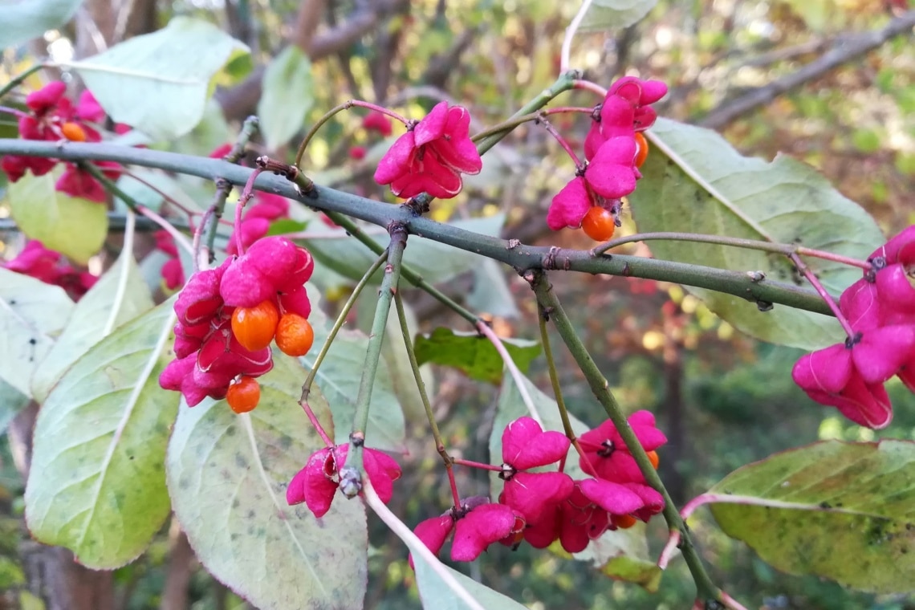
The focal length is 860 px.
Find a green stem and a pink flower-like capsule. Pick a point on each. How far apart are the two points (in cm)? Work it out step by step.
Green stem: at (731, 242), depth ≈ 12.3 cm
Pink flower-like capsule: at (328, 477), depth ≈ 11.9 cm
Offset across the image ≈ 6.6 cm
Depth offset = 12.3 - 11.9 = 0.4 cm
Straight-line distance = sqrt(offset across the image^2 + depth offset^2) = sqrt(6.6^2 + 0.4^2) = 6.6 cm
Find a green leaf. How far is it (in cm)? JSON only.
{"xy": [105, 447], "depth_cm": 15.7}
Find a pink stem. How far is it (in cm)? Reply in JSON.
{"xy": [241, 208], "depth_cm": 12.4}
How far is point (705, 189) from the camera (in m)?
0.186
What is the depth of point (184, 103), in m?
0.191
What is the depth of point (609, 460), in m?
0.157
